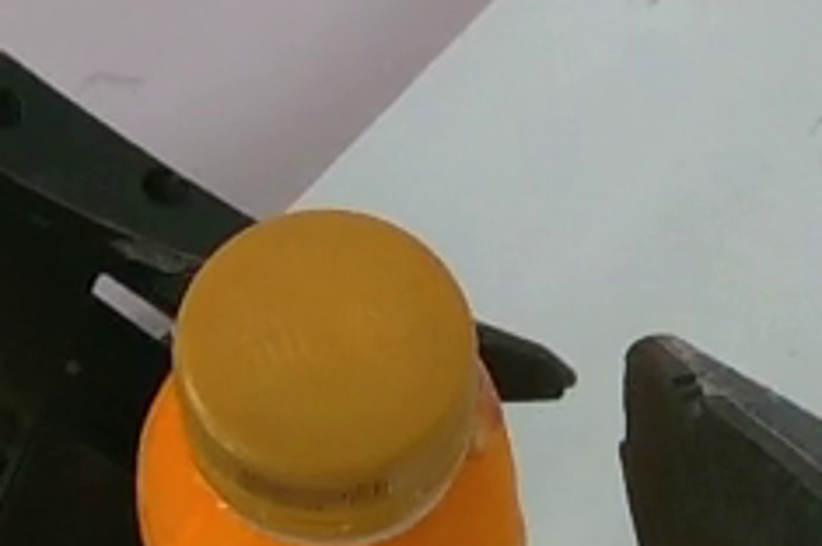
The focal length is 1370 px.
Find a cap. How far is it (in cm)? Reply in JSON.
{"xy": [327, 341], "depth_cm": 17.4}
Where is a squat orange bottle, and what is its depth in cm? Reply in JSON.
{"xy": [327, 470], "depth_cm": 16.7}
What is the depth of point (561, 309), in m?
0.659
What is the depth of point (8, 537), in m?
0.245
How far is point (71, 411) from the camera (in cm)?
25.6
